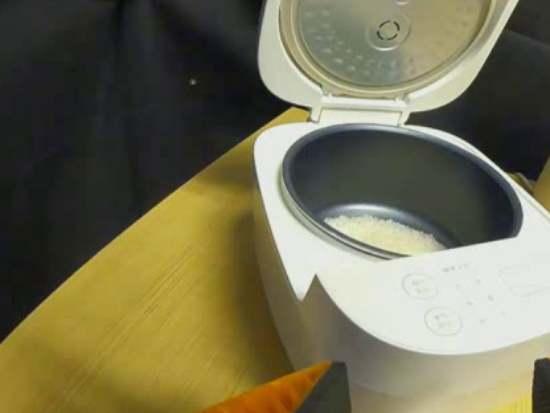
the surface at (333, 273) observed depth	7 in
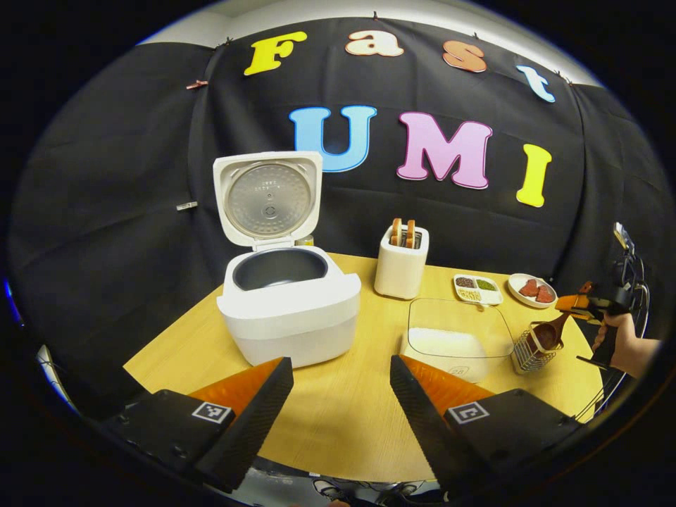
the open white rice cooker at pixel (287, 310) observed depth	11 in
